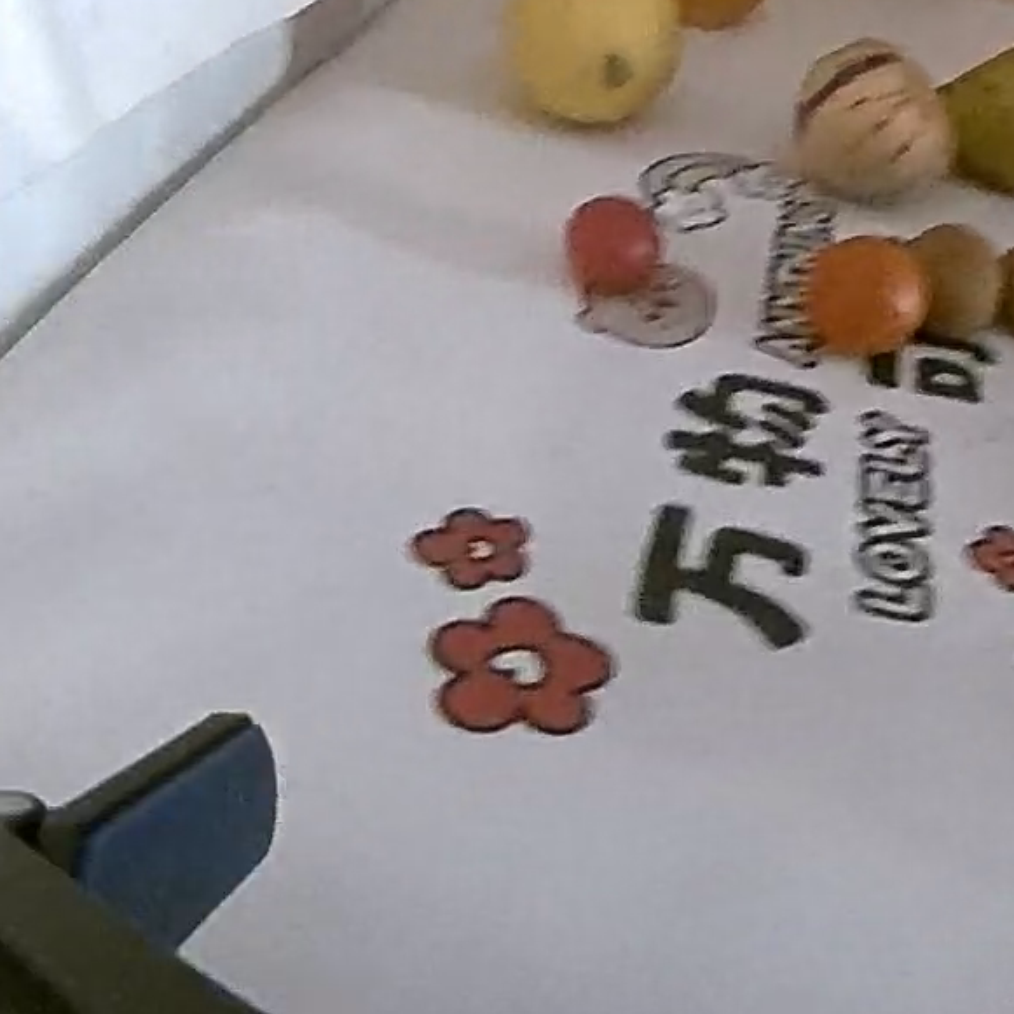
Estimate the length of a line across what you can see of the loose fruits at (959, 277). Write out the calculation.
Physical size ≈ 3.0 cm
Opposite edges: (949, 224), (972, 343)
Size in pixels = √((972 - 949)² + (343 - 224)²) = 121 px
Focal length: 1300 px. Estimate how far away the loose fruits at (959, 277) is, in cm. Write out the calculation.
Distance = focal length × physical size / size in pixels = 1300 × 3.0 / 121 = 32.2 cm
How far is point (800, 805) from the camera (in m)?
0.201
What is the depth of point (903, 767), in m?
0.210
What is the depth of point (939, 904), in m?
0.188
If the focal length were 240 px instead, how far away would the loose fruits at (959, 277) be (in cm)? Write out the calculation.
Distance = focal length × physical size / size in pixels = 240 × 3.0 / 121 = 6.0 cm
